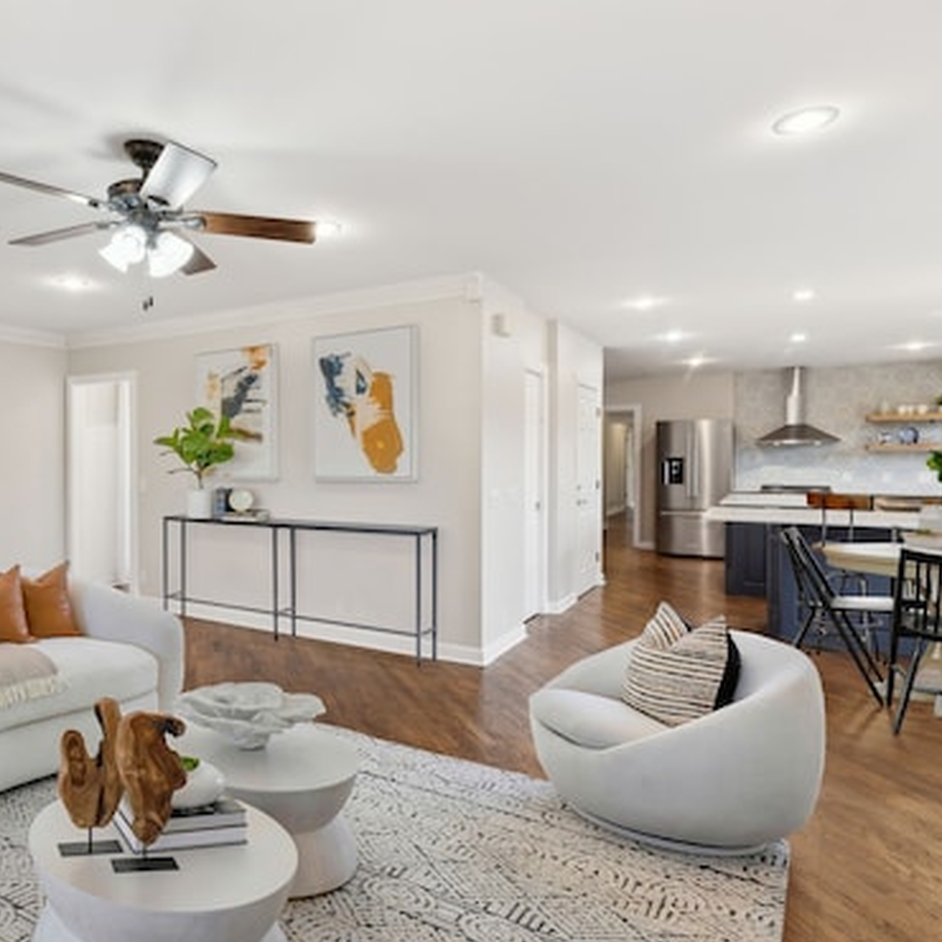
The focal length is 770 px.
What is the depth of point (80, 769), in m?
1.77
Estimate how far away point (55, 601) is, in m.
3.66
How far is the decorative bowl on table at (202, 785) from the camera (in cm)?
192.1
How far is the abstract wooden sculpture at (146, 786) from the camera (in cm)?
175.9
